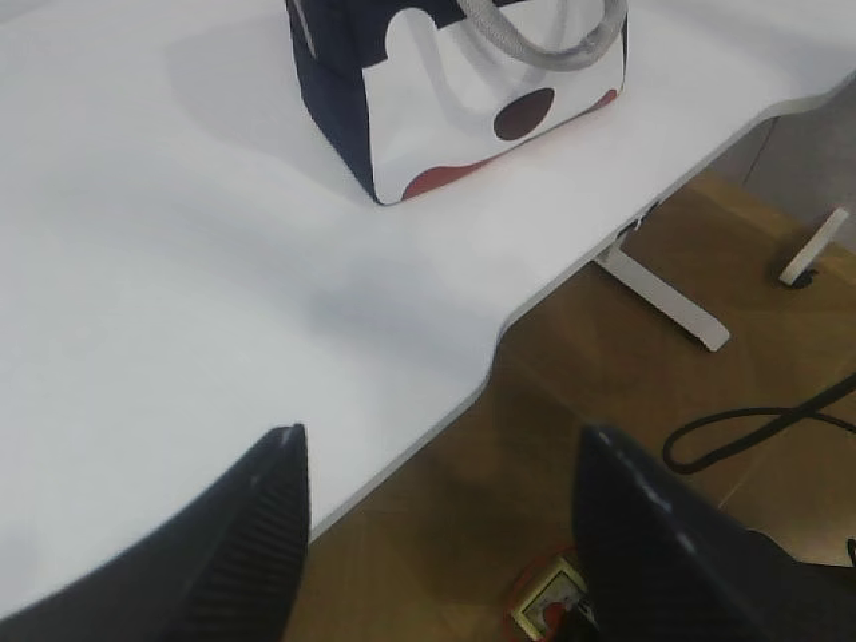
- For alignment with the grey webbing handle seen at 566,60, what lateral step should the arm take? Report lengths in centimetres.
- Close to 6.8 cm to the right.
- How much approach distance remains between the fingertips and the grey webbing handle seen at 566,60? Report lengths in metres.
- Roughly 0.276 m ahead of the tips.
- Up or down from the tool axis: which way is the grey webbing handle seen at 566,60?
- Move the gripper up.
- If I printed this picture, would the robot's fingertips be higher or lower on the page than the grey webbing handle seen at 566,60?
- The robot's fingertips are lower in the picture.
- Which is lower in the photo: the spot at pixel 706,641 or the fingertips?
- The spot at pixel 706,641 is lower in the photo.
